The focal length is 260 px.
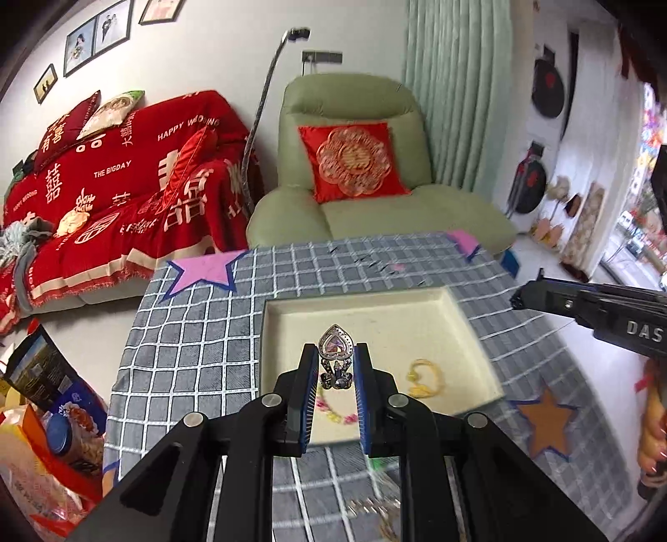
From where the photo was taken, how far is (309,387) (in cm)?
8.4

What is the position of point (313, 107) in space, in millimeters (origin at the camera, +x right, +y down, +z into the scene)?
(-109, -841, 1003)

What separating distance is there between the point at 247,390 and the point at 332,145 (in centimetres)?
97.6

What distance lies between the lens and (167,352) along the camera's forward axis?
31.7 centimetres

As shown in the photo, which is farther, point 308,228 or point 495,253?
point 495,253

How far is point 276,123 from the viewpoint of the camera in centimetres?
134.9

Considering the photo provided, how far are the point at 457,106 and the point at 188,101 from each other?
141.5cm

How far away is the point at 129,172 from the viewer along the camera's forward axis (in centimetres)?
101.2

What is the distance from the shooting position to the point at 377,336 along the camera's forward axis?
14.15 inches

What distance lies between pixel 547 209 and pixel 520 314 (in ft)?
7.048

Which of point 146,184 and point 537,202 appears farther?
point 537,202

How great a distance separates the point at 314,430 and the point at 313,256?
33.3cm

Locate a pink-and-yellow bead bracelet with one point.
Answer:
(331, 413)

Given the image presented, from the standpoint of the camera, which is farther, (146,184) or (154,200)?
(146,184)

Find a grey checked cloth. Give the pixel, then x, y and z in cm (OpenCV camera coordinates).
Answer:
(200, 333), at (-20.9, 7.4, 35.1)

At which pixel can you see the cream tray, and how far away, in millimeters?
(367,306), 397 millimeters

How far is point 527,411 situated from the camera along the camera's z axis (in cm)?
25.4

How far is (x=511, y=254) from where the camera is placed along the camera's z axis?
1.444 meters

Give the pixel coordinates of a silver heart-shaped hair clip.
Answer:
(335,352)

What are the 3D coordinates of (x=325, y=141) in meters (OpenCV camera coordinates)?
(-0.044, -0.600, 0.953)

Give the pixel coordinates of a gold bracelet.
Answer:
(423, 380)

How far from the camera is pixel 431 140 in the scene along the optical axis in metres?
1.212
